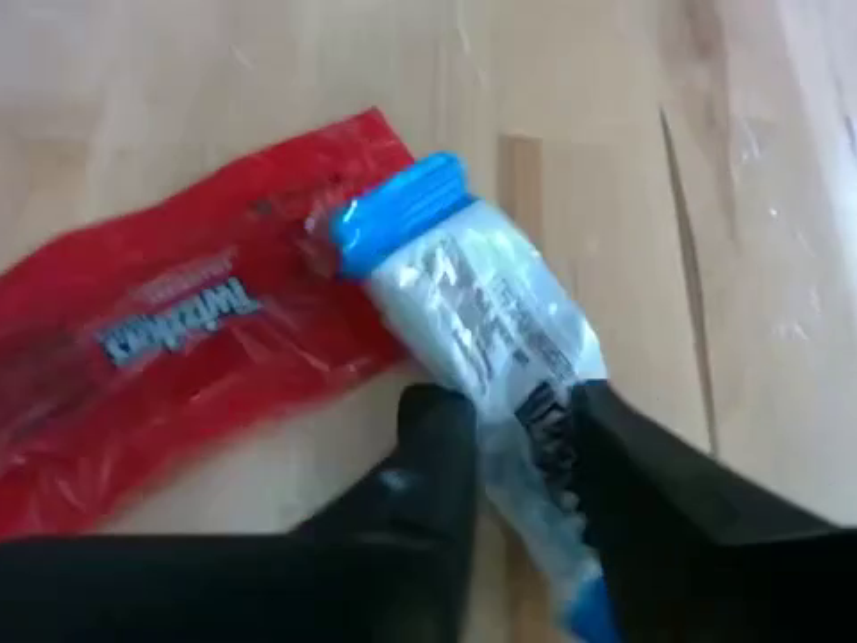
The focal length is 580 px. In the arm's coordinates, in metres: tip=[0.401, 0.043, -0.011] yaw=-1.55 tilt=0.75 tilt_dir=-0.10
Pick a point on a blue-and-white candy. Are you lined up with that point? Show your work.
Blue-and-white candy: at (477, 331)
Going straight down, the gripper lands at: (540, 417)
Error right in the image ≈ -0.014 m
Error up in the image ≈ 0.010 m
Image right, in the arm's axes = (cos(yaw), sin(yaw)) = (cos(-1.55), sin(-1.55)) = (0.021, -1.000)
Image up, in the arm's axes = (-sin(yaw), cos(yaw)) = (1.000, 0.021)
Move = error right × image right + error up × image up = -0.014 × (0.021, -1.000) + 0.010 × (1.000, 0.021) = (0.010, 0.014) m
New position = tip + move = (0.401, 0.043) + (0.010, 0.014) = (0.411, 0.057) m
Length of the move = √(0.010² + 0.014²) = 0.017 m
Lined up (within 0.02 m)? 0.017 < 0.02, so yes
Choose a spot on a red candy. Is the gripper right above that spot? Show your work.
Red candy: at (149, 349)
Going straight down, the gripper lands at: (540, 417)
Error right in the image ≈ -0.067 m
Error up in the image ≈ 0.006 m
Image right, in the arm's axes = (cos(yaw), sin(yaw)) = (cos(-1.55), sin(-1.55)) = (0.021, -1.000)
Image up, in the arm's axes = (-sin(yaw), cos(yaw)) = (1.000, 0.021)
Move = error right × image right + error up × image up = -0.067 × (0.021, -1.000) + 0.006 × (1.000, 0.021) = (0.005, 0.067) m
New position = tip + move = (0.401, 0.043) + (0.005, 0.067) = (0.406, 0.110) m
Length of the move = √(0.005² + 0.067²) = 0.067 m
Lined up (within 0.02 m)? 0.067 ≥ 0.02, so no
